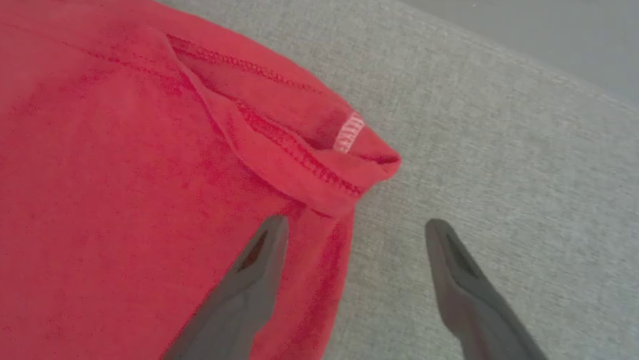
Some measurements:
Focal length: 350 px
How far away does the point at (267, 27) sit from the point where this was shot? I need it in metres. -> ~0.16 metres
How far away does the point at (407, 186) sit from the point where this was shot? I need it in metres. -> ~0.15 metres
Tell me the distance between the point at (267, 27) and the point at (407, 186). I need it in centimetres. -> ~10 centimetres
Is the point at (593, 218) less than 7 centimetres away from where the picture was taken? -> no
